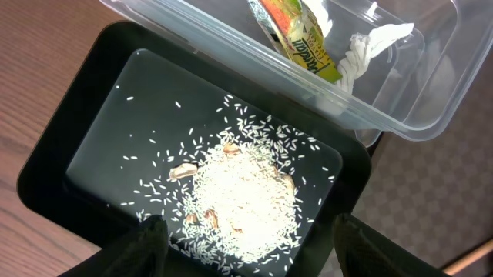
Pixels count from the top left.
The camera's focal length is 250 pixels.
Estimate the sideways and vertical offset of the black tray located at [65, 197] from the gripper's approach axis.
18.4cm left; 9.1cm down

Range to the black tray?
25.0cm

